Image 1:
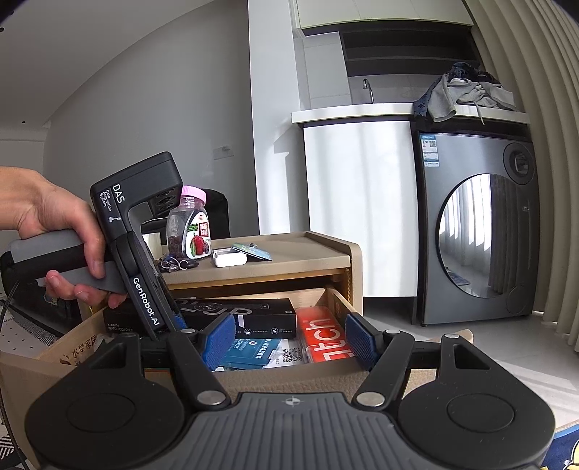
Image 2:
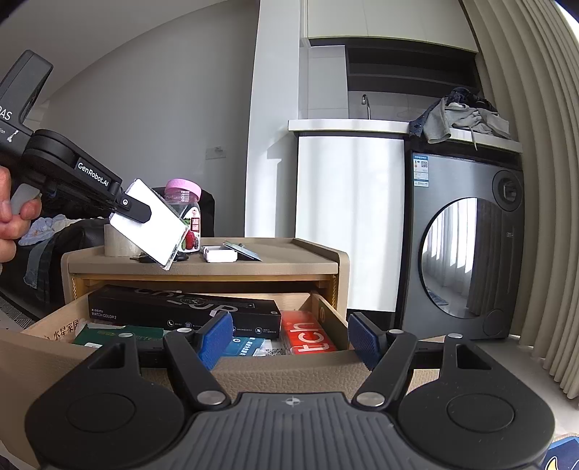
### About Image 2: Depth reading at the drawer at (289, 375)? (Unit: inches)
It's 4.8 inches away.

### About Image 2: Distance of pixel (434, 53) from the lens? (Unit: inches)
Its depth is about 47.0 inches.

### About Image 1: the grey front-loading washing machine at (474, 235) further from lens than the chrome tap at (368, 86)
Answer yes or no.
No

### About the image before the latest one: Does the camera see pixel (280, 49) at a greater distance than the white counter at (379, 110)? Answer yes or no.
Yes

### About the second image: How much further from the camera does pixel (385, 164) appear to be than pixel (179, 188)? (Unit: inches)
Roughly 24.7 inches.

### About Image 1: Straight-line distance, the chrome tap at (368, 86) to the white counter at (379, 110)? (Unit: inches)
20.4 inches or so.

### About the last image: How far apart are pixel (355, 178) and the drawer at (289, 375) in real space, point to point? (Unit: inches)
About 42.0 inches.

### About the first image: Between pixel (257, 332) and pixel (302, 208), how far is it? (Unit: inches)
I'd say 38.5 inches.

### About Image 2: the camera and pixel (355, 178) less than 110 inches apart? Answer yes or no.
Yes

